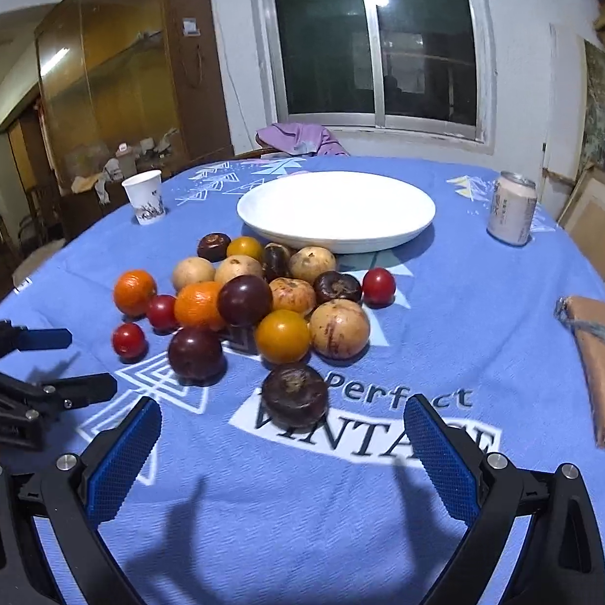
Q: Moving the dark brown fruit at (294,395) and the paper cup at (142,188) only sideways so that one eclipses the other as seen from the camera, which does the eclipsing, the dark brown fruit at (294,395) or the paper cup at (142,188)?
A: The dark brown fruit.
Q: To help a person at the camera spot the paper cup at (142,188), should I tell them it's left or right of the dark brown fruit at (294,395)?
A: Left.
Q: Mirror this picture across its horizontal midline: is the can at (515,199) now right or left of centre?
A: Right.
Q: To bring the can at (515,199) horizontally closer to the paper cup at (142,188), is moving it leftward in the image the wrong way?
A: No.
